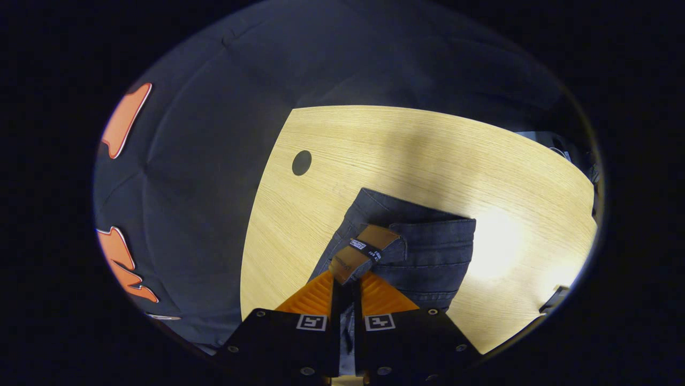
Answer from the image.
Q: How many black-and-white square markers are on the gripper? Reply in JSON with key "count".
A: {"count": 2}
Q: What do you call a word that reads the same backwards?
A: a palindrome
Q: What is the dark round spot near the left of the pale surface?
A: It looks like a round cable hole or cap in the tabletop.
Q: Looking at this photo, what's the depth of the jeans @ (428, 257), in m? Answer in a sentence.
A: The camera sees the jeans @ (428, 257) at a depth of 0.173 m.
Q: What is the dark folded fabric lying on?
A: a light wooden table
